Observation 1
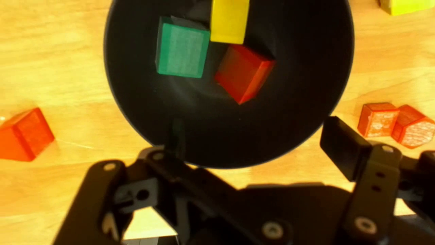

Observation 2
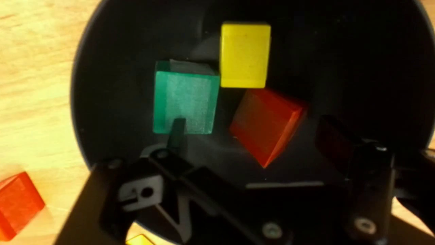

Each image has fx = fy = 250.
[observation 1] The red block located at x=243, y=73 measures 4 cm across.
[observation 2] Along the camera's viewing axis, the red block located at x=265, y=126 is 16 cm out.
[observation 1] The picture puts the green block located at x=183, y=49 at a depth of 19 cm.
